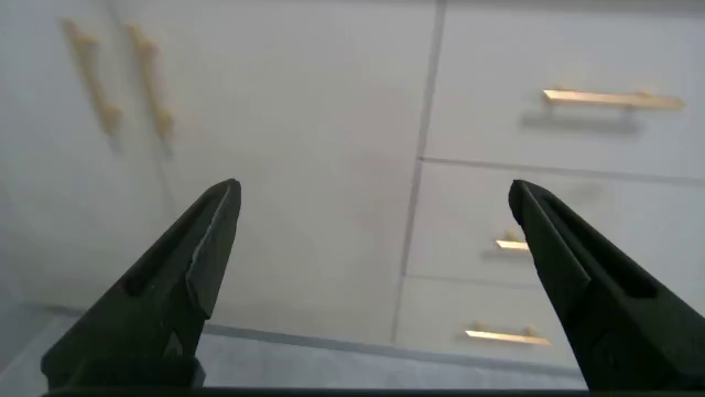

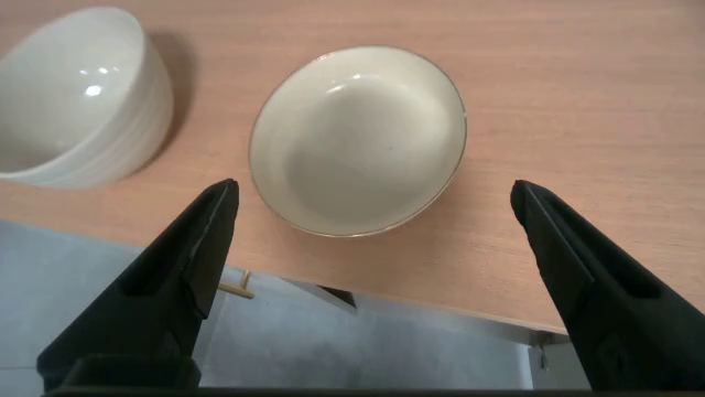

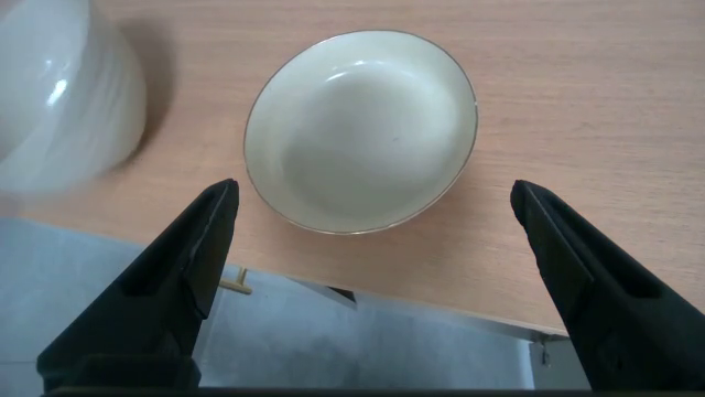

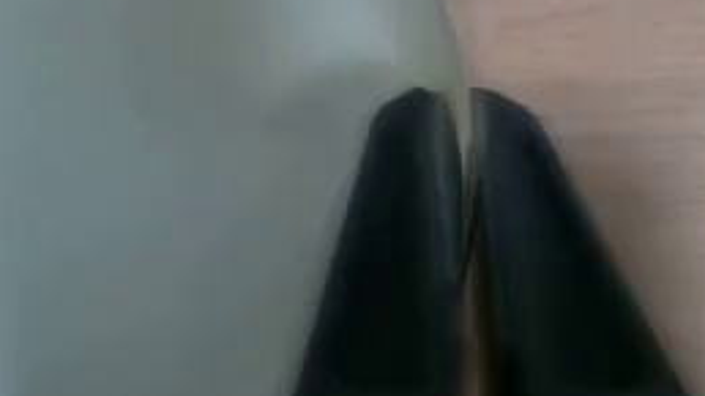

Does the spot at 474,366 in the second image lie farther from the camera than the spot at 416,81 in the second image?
Yes.
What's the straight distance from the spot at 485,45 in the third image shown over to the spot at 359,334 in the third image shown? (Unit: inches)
~33.1 inches
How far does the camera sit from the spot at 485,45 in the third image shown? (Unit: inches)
8.3 inches.
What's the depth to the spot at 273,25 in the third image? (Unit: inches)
I'd estimate 10.1 inches.
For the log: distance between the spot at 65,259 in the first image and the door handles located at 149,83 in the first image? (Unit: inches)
~19.3 inches
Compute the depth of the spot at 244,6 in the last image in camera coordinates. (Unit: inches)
I'd say 6.0 inches.
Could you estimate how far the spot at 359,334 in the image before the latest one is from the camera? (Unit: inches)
Depth: 36.4 inches.
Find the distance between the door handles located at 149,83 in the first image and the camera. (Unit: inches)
Estimated at 20.0 inches.
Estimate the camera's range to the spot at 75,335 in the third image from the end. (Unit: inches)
Roughly 2.6 inches from the viewpoint.
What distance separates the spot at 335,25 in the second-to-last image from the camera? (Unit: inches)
I'd estimate 9.6 inches.
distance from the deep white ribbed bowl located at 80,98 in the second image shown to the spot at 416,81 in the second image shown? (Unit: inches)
Straight line: 12.4 inches.
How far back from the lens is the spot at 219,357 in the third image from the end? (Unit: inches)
Looks like 39.7 inches.
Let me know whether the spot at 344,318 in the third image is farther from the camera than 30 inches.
Yes.
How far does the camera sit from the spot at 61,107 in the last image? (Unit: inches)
Approximately 6.1 inches.
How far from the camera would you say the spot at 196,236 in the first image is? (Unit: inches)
Approximately 3.9 inches.
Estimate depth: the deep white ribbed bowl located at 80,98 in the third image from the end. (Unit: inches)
Looks like 13.4 inches.
